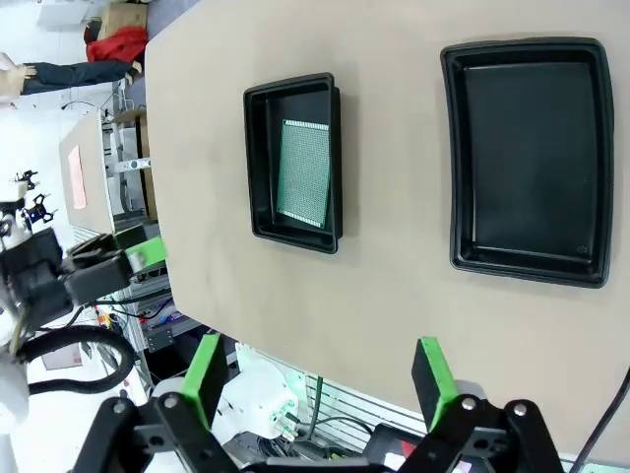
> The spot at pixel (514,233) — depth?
approx. 0.274 m
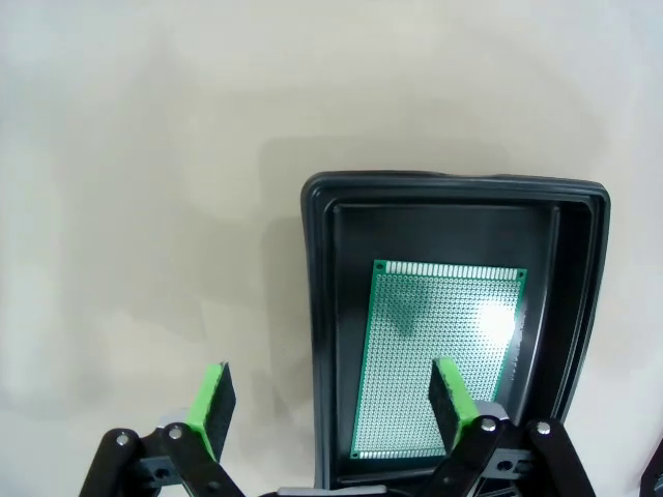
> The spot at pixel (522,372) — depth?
approx. 0.187 m
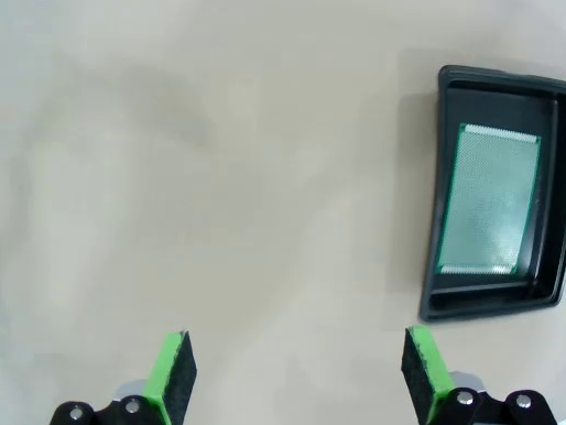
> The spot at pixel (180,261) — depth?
approx. 0.304 m
